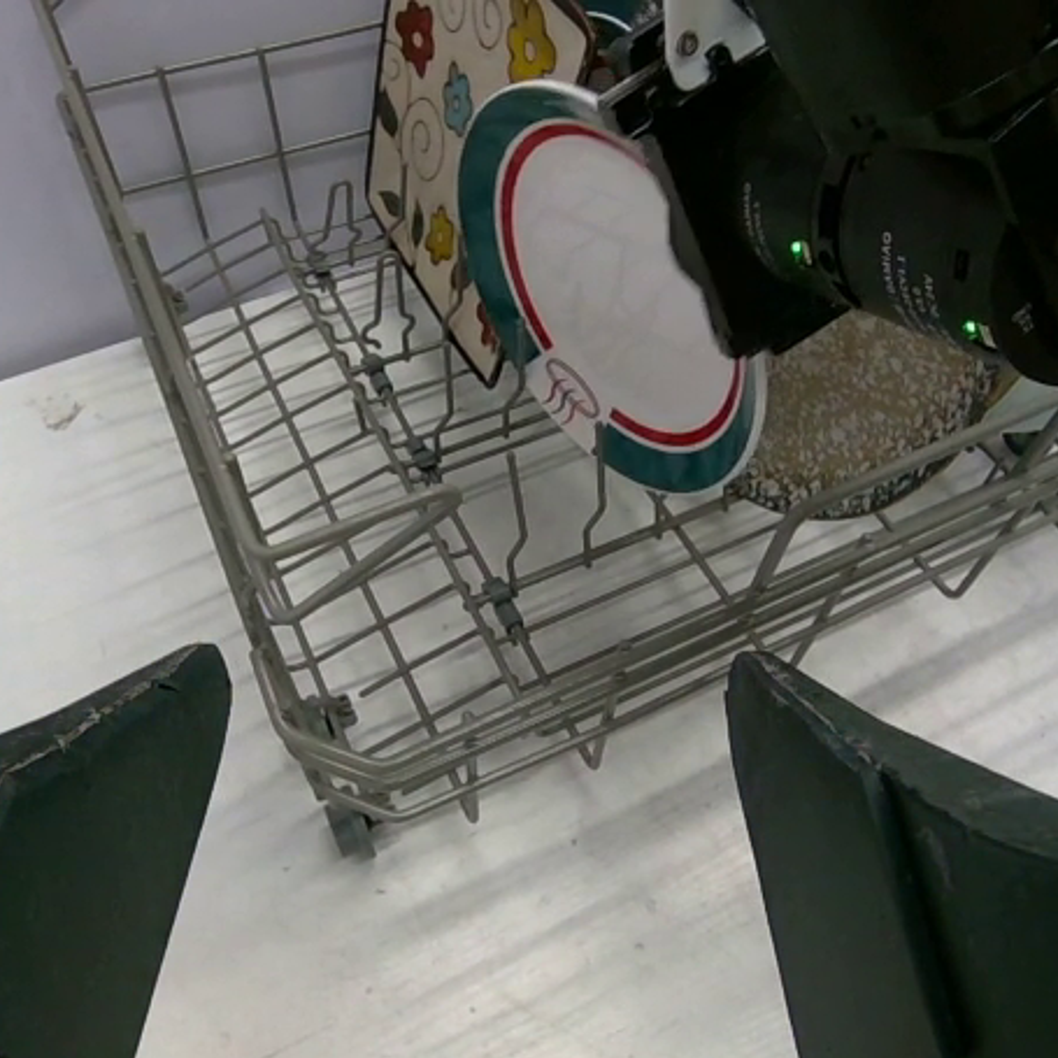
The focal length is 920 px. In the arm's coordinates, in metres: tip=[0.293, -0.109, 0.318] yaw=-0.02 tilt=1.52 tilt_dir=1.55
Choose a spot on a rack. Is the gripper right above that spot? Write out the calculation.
Rack: pixel (468, 605)
Spot straight below the gripper: (489, 1021)
Offset right in the picture ≈ -0.013 m
Offset up in the picture ≈ 0.190 m
Picture right, in the arm's axes = (cos(yaw), sin(yaw)) = (cos(-0.02), sin(-0.02)) = (1.000, -0.020)
Picture up, in the arm's axes = (-sin(yaw), cos(yaw)) = (0.020, 1.000)
Move = offset right × picture right + offset up × picture up = -0.013 × (1.000, -0.020) + 0.190 × (0.020, 1.000) = (-0.009, 0.190) m
Goal = tip + move = (0.293, -0.109) + (-0.009, 0.190) = (0.284, 0.081) m
Length of the move = √((-0.009)² + 0.190²) = 0.190 m
Lined up (within 0.02 m)? 0.190 ≥ 0.02, so no
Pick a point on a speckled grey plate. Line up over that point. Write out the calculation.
Speckled grey plate: pixel (866, 394)
Spot straight below the gripper: (489, 1021)
Offset right in the picture ≈ 0.173 m
Offset up in the picture ≈ 0.242 m
Picture right, in the arm's axes = (cos(yaw), sin(yaw)) = (cos(-0.02), sin(-0.02)) = (1.000, -0.020)
Picture up, in the arm's axes = (-sin(yaw), cos(yaw)) = (0.020, 1.000)
Move = offset right × picture right + offset up × picture up = 0.173 × (1.000, -0.020) + 0.242 × (0.020, 1.000) = (0.178, 0.239) m
Goal = tip + move = (0.293, -0.109) + (0.178, 0.239) = (0.471, 0.130) m
Length of the move = √(0.178² + 0.239²) = 0.298 m
Lined up before moving (within 0.02 m)? 0.298 ≥ 0.02, so no
